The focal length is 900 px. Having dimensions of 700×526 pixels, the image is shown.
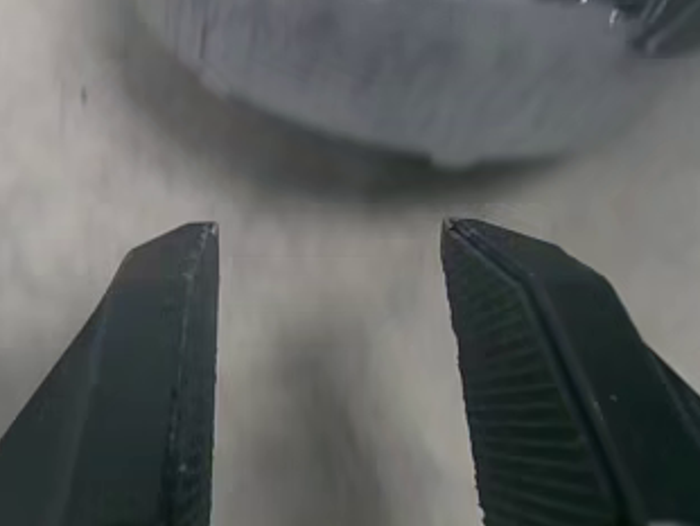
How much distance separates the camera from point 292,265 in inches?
4.93

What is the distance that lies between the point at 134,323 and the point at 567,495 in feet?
0.117

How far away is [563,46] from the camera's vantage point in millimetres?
103

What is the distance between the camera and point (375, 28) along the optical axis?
0.100 meters

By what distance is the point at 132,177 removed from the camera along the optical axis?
13.2 cm

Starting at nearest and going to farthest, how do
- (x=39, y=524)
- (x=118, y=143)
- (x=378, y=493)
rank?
(x=39, y=524) < (x=378, y=493) < (x=118, y=143)

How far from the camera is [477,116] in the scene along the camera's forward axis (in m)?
0.108

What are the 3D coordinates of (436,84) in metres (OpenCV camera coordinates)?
(0.010, -0.021, 0.105)

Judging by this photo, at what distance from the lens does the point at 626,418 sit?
0.226 ft

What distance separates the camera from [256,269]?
12.4 cm

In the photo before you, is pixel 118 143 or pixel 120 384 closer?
pixel 120 384

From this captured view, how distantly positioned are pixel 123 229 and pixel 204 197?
1.3cm

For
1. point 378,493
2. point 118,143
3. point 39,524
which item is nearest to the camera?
point 39,524

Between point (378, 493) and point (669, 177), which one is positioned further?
point (669, 177)

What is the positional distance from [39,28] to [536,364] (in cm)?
11.3

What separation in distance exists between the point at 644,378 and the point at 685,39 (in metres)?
0.052

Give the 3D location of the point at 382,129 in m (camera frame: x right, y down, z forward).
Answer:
(0.004, -0.016, 0.110)

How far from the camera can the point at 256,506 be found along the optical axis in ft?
0.339

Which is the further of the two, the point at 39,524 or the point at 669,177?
the point at 669,177

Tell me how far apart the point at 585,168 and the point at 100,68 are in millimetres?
79

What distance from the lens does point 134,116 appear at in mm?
139

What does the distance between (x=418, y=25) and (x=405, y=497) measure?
54 mm

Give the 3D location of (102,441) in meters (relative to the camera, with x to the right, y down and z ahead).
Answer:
(-0.018, 0.013, 0.064)
